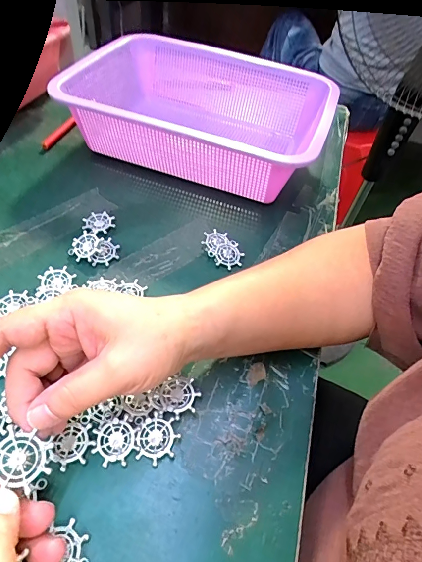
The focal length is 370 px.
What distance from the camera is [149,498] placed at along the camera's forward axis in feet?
0.773

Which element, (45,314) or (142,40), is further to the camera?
(142,40)

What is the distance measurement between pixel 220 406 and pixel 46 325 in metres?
0.142

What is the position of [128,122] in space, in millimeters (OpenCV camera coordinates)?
(-86, -164, 383)

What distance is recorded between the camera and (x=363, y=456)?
0.247 m

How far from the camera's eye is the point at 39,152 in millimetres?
452

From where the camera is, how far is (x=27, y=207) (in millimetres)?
394

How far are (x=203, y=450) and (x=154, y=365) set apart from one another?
0.299 feet

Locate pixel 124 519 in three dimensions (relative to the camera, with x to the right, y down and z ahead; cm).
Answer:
(-5.3, 14.7, 22.7)

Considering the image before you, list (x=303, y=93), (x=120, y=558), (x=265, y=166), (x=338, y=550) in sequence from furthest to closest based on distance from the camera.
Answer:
1. (x=303, y=93)
2. (x=265, y=166)
3. (x=338, y=550)
4. (x=120, y=558)

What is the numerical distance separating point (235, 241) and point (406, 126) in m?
0.533

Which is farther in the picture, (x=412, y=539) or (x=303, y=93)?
(x=303, y=93)

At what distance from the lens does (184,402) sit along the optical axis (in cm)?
26.7

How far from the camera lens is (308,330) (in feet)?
0.910

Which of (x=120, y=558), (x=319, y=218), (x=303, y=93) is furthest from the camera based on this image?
(x=303, y=93)

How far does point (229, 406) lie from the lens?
27.7 cm

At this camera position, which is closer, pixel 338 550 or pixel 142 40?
pixel 338 550

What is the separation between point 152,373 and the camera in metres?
0.205

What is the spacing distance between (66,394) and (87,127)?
329 millimetres

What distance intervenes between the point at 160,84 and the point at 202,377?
44.1 cm

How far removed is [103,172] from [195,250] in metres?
0.164

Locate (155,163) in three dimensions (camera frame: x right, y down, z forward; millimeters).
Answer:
(-65, -138, 435)

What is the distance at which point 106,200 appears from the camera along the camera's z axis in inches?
16.12
